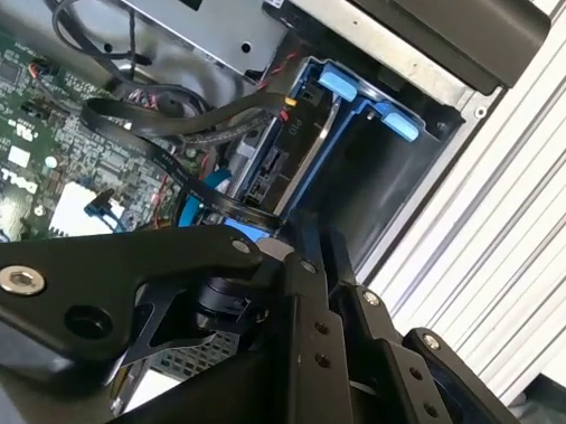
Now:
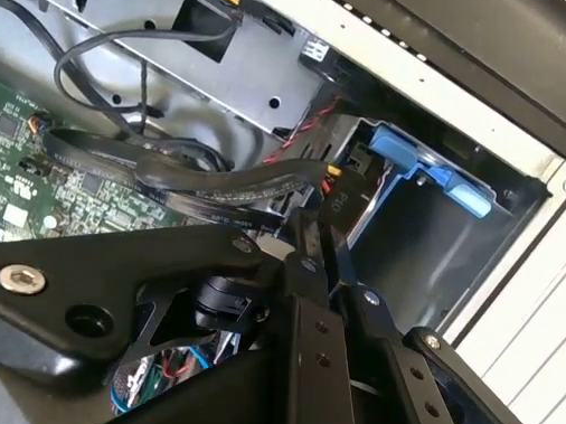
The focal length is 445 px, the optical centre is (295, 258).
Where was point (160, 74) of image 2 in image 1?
[147, 23]
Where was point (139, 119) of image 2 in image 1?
[129, 66]
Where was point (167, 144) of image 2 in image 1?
[154, 89]
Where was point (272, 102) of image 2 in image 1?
[244, 47]
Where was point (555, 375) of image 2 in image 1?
[509, 306]
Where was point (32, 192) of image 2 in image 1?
[34, 135]
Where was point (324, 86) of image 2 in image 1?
[289, 34]
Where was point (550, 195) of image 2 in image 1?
[464, 121]
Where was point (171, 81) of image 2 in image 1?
[157, 29]
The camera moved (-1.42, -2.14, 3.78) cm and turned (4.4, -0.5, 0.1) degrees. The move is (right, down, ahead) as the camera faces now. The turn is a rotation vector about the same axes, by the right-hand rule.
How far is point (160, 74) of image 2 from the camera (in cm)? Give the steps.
Same point in image 1: (147, 23)
Lens distortion: small
Corrected for the turn = (147, 23) rotated by (-4.4, 0.5, -0.1) degrees = (156, 66)
Disparity in y = 66 − 74 = -8 px, too small to triangulate
Depth by eye ≈ 27.4 cm
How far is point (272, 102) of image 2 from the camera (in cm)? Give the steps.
Same point in image 1: (244, 47)
Lens distortion: small
Corrected for the turn = (244, 47) rotated by (-4.4, 0.5, -0.1) degrees = (249, 88)
Disparity in x = 249 − 272 = -23 px
Pixels from centre = 249 − 295 = -46 px
Depth = (focal length × move right − pixels from centre × move ahead) ÷ disparity = (445 × (-1.42) − (-46) × 3.78) ÷ (-23) = (-631.9 − (-173.88)) ÷ (-23) = -458.02 ÷ (-23) = 19.9 cm
